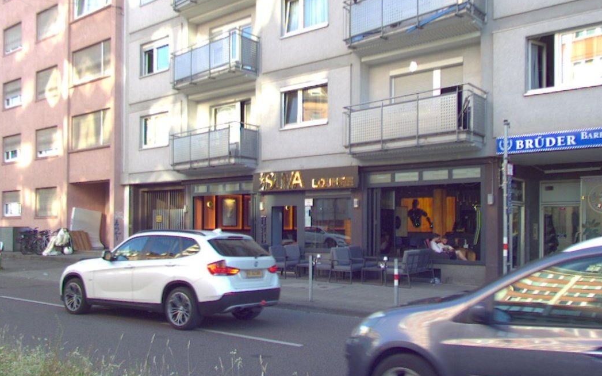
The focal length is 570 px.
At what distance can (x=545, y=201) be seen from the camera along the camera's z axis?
53.6 ft

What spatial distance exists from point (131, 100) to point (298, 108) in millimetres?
8673

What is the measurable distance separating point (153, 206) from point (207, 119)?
512cm

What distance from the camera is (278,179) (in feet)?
58.8

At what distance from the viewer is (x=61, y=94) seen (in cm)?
2705

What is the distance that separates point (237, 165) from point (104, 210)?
11684mm

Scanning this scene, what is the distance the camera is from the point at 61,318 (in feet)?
32.1

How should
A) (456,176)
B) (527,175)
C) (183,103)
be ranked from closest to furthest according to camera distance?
(456,176) → (527,175) → (183,103)

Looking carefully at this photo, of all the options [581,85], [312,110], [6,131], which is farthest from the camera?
[6,131]

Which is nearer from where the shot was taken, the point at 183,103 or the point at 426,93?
the point at 426,93

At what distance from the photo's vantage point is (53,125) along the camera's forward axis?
2744cm

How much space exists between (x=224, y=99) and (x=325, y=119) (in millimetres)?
4881

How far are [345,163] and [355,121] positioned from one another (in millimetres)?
1432

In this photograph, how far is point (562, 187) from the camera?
1611cm

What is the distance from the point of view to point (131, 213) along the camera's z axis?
2323 cm

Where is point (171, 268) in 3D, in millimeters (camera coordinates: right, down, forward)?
(-2024, 1215, 8841)

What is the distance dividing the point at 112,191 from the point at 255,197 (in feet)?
24.5

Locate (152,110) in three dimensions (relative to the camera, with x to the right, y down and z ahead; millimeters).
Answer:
(-5751, -2916, 22250)

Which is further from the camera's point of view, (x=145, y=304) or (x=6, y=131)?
(x=6, y=131)

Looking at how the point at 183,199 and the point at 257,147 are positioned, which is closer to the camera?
the point at 257,147

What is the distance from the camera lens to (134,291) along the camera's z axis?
9.24 m

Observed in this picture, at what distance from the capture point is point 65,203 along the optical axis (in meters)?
25.5

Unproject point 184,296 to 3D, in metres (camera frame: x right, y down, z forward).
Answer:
(-1.77, 1.60, 8.59)
